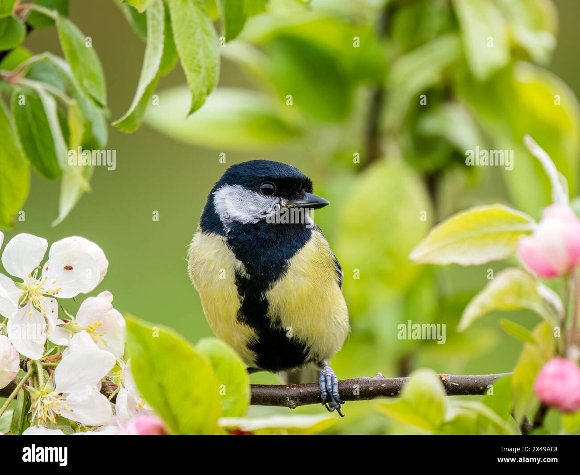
Longest side of the green leaf at column 221, row 117 — how long?
It measures roughly 6.7 centimetres.
Wider than 1 centimetre? I mean the green leaf at column 221, row 117. Reply YES or NO.
YES
gripper aperture needed for the bird?
Around 5.0 centimetres across.
